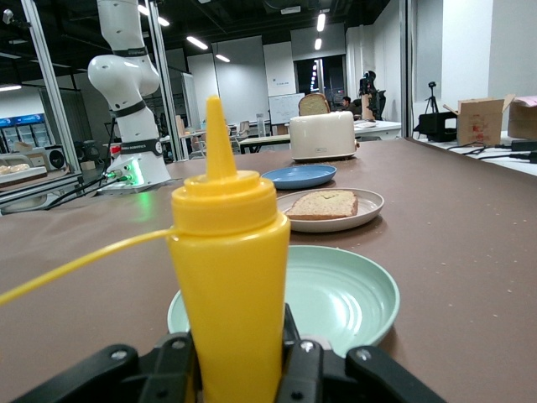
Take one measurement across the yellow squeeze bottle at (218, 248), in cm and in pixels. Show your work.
Real span ≈ 3.6 cm
Opposite edges: (170, 246), (286, 253)
Span in pixels = √((286 − 170)² + (253 − 246)²) = 116 px
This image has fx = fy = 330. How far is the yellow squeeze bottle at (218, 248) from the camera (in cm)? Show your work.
Depth = focal length × real span / span in pixels = 330 × 3.6 / 116 = 10.2 cm
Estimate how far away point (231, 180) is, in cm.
9.6
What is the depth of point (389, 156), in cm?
109.8
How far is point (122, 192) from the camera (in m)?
1.010
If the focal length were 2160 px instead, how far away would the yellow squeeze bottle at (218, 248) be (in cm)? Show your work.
Depth = focal length × real span / span in pixels = 2160 × 3.6 / 116 = 67.0 cm
